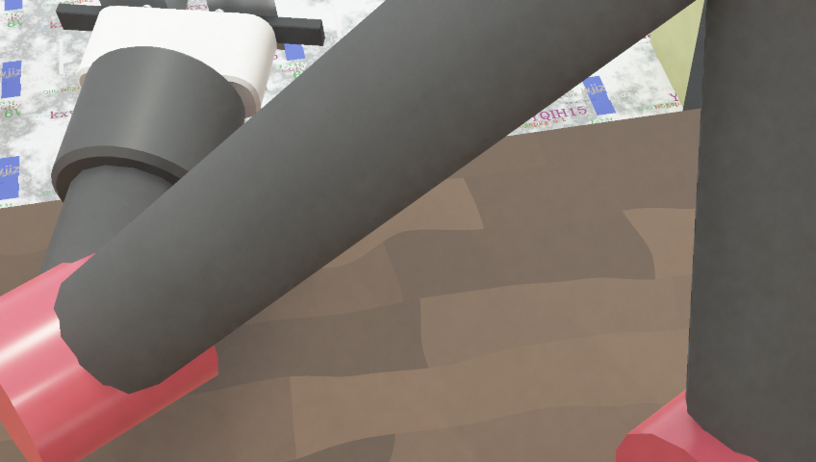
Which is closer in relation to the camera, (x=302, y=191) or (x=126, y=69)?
(x=302, y=191)

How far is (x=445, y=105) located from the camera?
352 mm

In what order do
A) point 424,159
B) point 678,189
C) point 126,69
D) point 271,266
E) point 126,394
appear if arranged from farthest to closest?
point 678,189 → point 126,69 → point 126,394 → point 271,266 → point 424,159

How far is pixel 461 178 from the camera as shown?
716 millimetres

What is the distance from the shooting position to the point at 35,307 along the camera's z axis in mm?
467

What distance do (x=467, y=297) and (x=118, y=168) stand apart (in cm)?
21.5

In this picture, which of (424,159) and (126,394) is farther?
(126,394)

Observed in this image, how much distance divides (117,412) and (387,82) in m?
0.19

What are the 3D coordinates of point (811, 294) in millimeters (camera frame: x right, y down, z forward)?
(118, 18, 374)

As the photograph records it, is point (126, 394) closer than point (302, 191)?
No

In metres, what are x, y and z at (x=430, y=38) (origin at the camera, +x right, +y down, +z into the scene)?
(0.006, -0.052, 0.345)

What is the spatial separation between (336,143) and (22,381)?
0.16m

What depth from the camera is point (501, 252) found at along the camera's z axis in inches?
26.69

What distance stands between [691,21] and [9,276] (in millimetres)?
1573

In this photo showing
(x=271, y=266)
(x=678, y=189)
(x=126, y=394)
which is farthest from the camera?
(x=678, y=189)

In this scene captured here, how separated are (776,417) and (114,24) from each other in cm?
33.4

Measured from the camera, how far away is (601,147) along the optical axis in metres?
0.73

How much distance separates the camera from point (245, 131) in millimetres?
402

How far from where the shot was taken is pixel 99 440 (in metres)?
0.48

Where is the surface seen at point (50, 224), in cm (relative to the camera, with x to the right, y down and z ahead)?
(-19.5, -0.3, 69.6)

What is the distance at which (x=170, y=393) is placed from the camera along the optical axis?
19.28 inches

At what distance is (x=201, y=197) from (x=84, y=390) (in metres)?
0.10

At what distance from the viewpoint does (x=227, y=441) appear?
60.0 cm
